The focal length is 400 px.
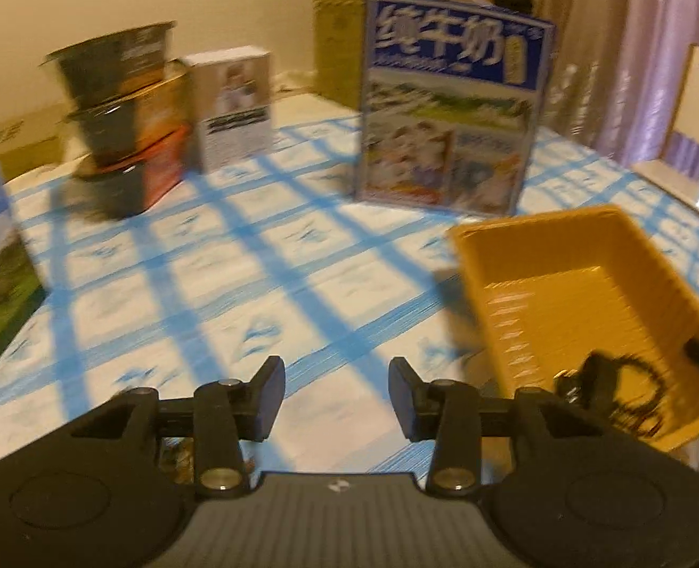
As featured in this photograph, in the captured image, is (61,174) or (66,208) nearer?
(66,208)

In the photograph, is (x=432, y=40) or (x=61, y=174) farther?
(x=61, y=174)

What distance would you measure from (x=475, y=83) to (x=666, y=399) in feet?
1.269

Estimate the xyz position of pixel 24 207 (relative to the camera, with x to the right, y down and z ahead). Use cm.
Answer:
(-52.6, -11.9, 47.5)

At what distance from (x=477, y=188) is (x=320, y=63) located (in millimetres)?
649

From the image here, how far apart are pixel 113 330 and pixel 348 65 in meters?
0.783

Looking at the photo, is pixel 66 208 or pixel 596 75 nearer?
pixel 66 208

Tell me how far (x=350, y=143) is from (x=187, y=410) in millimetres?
672

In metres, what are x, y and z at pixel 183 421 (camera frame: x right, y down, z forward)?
(-0.040, 0.034, 0.086)

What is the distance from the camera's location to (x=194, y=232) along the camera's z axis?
44.8cm

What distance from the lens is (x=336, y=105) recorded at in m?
0.907

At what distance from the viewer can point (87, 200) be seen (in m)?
0.507

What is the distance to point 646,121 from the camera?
1177 mm

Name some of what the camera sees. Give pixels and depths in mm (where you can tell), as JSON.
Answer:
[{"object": "dark beaded bracelet", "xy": [620, 394]}, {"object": "yellow tray", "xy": [587, 297], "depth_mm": 368}, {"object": "tablecloth", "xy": [253, 271], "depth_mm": 399}]

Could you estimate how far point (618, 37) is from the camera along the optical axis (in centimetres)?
111.2

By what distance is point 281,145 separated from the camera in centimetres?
67.2

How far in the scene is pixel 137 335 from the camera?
321 mm

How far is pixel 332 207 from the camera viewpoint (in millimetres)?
504
